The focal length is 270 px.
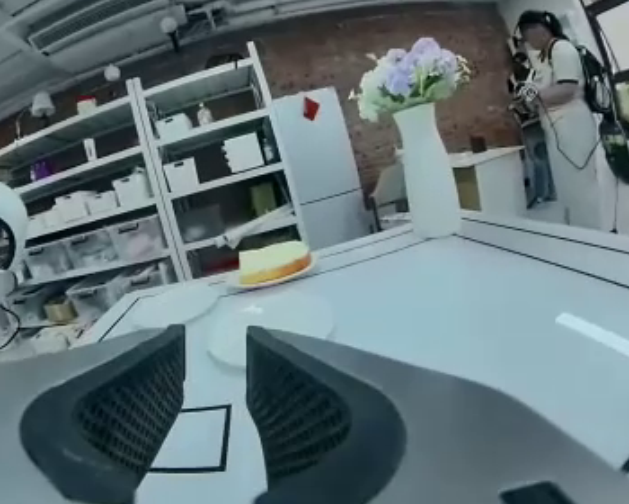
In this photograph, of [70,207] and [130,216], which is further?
[130,216]

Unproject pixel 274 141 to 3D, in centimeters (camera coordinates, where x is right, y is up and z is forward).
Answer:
(-27.4, 83.3, 194.5)

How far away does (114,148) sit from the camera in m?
2.005

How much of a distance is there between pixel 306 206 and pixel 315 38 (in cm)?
185.1

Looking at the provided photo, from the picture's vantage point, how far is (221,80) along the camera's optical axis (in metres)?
1.824

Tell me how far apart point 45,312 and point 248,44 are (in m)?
2.970

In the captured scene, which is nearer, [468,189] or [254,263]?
[254,263]

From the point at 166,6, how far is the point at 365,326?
2604mm

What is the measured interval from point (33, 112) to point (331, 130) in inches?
101.35

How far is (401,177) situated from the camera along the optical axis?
2.142 meters

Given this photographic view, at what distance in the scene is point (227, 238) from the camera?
180.9cm

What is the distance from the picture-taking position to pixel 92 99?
57.79 inches

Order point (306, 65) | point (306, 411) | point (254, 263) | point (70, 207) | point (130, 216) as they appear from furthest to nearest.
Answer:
point (306, 65)
point (130, 216)
point (70, 207)
point (254, 263)
point (306, 411)

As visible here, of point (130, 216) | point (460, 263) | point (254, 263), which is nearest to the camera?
point (460, 263)

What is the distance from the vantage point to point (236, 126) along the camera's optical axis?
192.6 centimetres

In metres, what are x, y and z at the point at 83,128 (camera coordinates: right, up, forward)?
(-1.951, 1.037, 1.596)

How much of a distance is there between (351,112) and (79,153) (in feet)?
9.464

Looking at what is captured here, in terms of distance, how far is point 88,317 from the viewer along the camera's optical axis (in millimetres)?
1730

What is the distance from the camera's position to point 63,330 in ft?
5.416

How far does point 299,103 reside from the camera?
1.888 metres

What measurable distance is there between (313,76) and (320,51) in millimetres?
307

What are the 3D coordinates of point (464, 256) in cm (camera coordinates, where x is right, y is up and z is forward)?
(23.0, -1.3, 42.8)

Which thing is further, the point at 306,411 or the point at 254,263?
the point at 254,263
